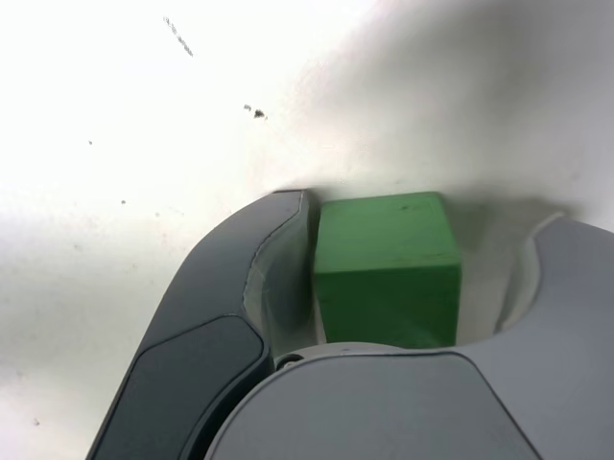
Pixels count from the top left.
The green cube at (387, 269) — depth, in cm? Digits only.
10.0
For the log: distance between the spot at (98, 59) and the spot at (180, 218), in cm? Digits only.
6.0
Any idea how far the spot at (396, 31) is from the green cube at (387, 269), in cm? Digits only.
6.5
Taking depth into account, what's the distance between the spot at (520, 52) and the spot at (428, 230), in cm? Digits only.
5.5
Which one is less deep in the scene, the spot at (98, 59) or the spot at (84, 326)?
spot at (98, 59)
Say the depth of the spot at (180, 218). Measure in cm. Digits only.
14.7
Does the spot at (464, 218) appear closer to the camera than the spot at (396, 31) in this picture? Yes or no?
No
